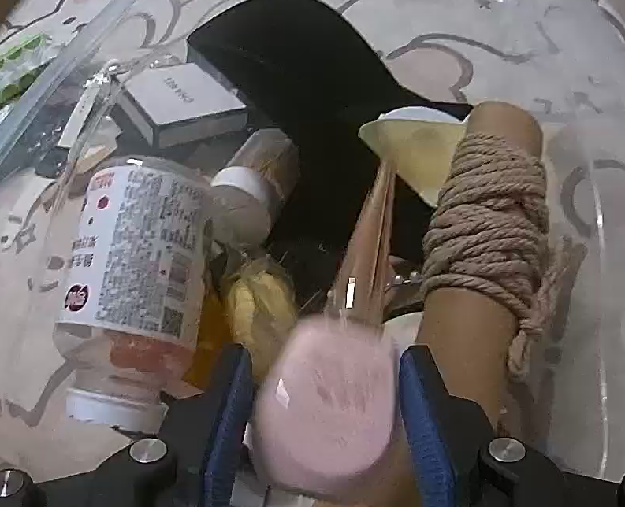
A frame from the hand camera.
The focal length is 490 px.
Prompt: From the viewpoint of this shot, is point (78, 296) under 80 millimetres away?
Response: no

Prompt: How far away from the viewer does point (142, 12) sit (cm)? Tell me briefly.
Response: Along the camera's viewing axis, point (142, 12) is 25.6 centimetres out.

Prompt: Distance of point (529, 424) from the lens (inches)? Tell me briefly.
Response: In this image, the depth of point (529, 424) is roughly 10.1 inches.

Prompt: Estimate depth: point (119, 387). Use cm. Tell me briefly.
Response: From the lens, point (119, 387) is about 17.4 centimetres away.

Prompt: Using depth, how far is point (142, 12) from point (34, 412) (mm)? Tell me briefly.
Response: The distance separating point (142, 12) and point (34, 412) is roughly 280 millimetres.

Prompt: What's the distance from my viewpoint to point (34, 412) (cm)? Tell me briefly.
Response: From where the picture was taken, point (34, 412) is about 29.5 centimetres away.

